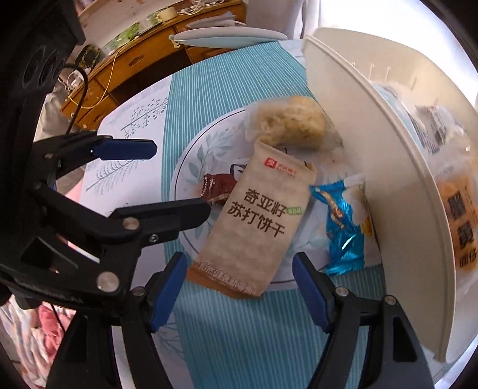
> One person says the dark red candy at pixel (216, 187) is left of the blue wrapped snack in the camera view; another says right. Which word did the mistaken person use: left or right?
Right.
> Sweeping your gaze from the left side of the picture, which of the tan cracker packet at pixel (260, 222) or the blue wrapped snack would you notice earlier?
The tan cracker packet.
